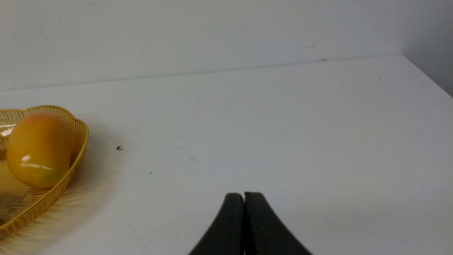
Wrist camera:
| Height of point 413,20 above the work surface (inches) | 2.2 |
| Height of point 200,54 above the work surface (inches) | 1.2 |
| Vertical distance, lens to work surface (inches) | 9.4 |
